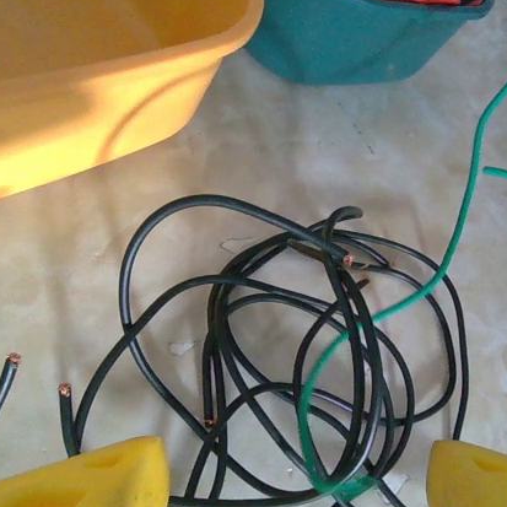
What's the camera depth reading for the orange tub at (38, 86)? Round it. Use a full sentence.
Answer: The orange tub at (38, 86) has a depth from the camera of 12 centimeters.
Am I, at my fingertips, closer than 9 centimeters to the teal tub at (319, 37)? Yes or no?
Answer: no
Teleop check: in the wrist view, should I jog up or down to line up with the orange tub at (38, 86), and how far? Round it. Use a full sentence.
Answer: The tool-frame vertical offset from the gripper line to the orange tub at (38, 86) comes out to 6 centimeters up.
The orange tub at (38, 86), left or right of the fingertips, and how much? Round it. Use a full sentence.
Answer: Centering the tool tip on the orange tub at (38, 86) calls for a sideways translation of 7 centimeters to the left.
